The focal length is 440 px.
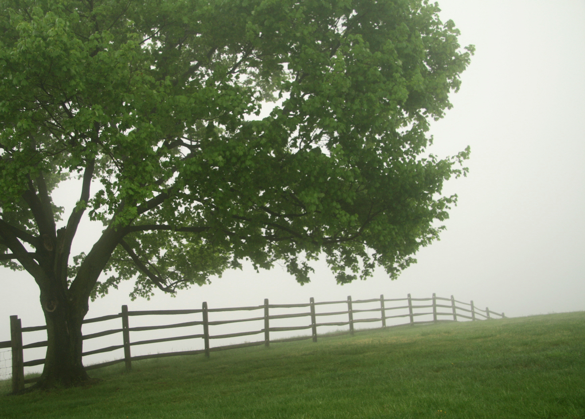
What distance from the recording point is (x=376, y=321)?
76.3 ft

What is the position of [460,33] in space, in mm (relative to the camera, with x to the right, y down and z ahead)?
(5245, -5523, 13695)

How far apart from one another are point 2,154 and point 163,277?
263 inches

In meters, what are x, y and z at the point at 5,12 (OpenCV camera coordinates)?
(-7.38, -5.07, 11.27)

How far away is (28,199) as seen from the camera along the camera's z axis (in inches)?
479

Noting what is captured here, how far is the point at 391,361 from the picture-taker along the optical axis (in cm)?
972

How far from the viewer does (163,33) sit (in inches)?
500

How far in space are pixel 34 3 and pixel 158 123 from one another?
4.90 m

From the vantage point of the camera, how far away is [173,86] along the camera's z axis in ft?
38.9

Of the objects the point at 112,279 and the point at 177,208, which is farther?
the point at 112,279

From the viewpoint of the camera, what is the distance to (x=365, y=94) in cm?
1075

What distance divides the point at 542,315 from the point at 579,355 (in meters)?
17.1

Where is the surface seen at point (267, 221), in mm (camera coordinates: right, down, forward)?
(-652, 329, 11539)

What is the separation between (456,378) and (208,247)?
10234 mm

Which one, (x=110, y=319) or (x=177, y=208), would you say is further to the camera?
(x=110, y=319)

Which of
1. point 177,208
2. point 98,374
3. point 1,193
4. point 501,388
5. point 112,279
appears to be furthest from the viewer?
point 112,279

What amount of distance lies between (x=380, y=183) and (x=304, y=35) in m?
4.33

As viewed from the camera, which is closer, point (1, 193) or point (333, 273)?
point (1, 193)

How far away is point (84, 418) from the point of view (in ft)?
24.5

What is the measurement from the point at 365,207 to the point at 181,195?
15.4 feet

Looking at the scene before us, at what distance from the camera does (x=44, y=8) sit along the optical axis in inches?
427

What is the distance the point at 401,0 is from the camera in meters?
11.7

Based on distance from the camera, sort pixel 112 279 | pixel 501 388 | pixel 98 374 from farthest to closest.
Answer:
pixel 112 279 > pixel 98 374 > pixel 501 388
